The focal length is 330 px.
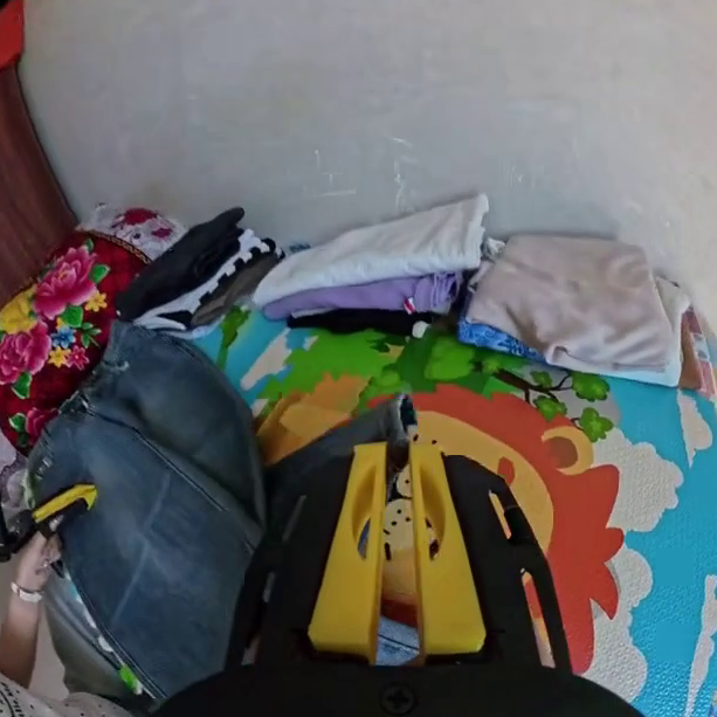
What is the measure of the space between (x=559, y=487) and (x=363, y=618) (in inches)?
14.35

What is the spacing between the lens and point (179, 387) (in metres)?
0.624

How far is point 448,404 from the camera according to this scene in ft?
1.484

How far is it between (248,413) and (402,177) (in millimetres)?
620

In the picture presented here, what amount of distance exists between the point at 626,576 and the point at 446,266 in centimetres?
48.2

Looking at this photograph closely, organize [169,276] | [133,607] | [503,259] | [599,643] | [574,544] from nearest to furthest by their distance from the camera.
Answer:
[599,643] < [574,544] < [133,607] < [503,259] < [169,276]

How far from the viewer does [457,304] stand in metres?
0.595

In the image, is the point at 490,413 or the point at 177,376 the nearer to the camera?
the point at 490,413

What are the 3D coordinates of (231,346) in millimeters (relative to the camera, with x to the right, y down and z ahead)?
(-280, -34, 711)

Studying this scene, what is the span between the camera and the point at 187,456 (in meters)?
0.485

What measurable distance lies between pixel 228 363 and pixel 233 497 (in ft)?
1.083

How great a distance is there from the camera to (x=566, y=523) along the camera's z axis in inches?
11.04

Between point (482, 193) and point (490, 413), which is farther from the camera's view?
point (482, 193)

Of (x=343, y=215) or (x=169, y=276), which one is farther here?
(x=343, y=215)

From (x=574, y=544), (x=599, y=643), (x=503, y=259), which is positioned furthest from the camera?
(x=503, y=259)

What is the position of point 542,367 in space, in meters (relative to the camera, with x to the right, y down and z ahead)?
(0.286, 0.003, 0.469)

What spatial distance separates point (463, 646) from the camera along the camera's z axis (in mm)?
44

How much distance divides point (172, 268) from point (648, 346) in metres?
0.954

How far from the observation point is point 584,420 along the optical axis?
1.232 feet

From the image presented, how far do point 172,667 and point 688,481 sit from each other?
2.303 ft

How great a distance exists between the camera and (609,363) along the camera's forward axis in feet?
1.278

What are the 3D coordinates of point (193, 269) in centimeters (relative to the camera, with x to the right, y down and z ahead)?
(-39.2, -22.7, 74.8)

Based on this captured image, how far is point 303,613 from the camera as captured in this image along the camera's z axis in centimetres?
5.3
